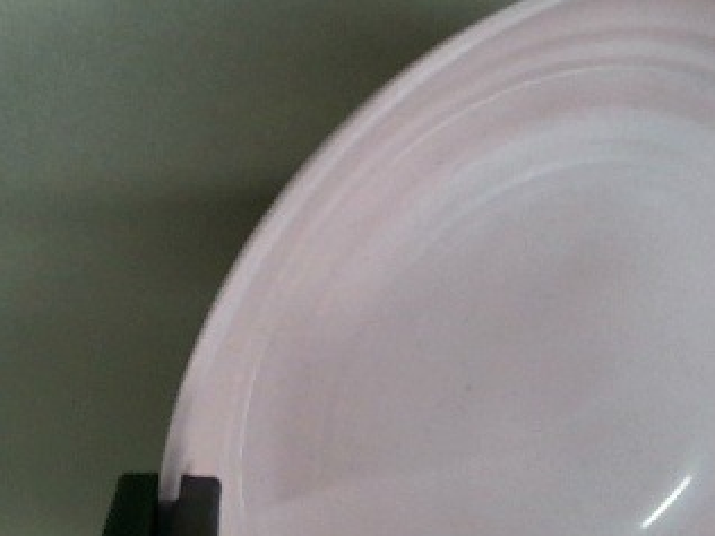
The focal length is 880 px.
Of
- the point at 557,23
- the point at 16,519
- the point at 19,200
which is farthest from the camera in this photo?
the point at 16,519

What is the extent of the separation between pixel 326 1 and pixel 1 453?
0.602 ft

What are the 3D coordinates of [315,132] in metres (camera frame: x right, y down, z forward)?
(-0.013, -0.040, 0.258)

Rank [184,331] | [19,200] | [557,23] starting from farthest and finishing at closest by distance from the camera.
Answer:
[184,331] → [19,200] → [557,23]

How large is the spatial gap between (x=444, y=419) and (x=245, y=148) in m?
0.104

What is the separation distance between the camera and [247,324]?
159mm

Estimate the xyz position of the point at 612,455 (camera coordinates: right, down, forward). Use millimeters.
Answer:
(57, 43, 214)

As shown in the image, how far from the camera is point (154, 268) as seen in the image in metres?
0.267

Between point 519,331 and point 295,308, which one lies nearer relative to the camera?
point 295,308

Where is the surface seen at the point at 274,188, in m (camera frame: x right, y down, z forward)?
(-0.025, -0.024, 0.263)

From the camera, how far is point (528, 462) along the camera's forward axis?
20.8 cm

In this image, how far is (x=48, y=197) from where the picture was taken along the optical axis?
0.824 ft

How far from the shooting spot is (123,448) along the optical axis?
295 mm

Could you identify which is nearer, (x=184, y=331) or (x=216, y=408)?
(x=216, y=408)

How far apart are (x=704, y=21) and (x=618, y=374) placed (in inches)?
3.12

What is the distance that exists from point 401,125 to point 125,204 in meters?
0.127

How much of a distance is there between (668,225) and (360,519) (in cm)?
8.9

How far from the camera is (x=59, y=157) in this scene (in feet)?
0.808

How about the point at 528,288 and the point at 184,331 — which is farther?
the point at 184,331

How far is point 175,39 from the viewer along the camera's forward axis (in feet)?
0.782

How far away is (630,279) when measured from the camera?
0.637 ft

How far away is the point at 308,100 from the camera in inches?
9.99
